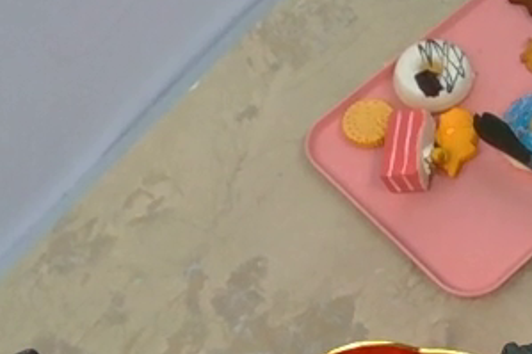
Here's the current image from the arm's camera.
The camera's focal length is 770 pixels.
How far is the pink tray seen at (472, 226) located from the doughnut seen at (431, 73)? (Unit: inches) A rough figure will do.
Answer:
6 in
Grasp planning: width of the doughnut seen at (431, 73)? (Unit: inches) A rough figure will do.
Answer:
3 in
Along the viewing direction, how far away is the pink tray? (Unit: inches) A rough figure will do.
Answer:
24 in
i need the depth for the doughnut seen at (431, 73)
(Unit: inches) A rough figure will do.
Answer:
26 in
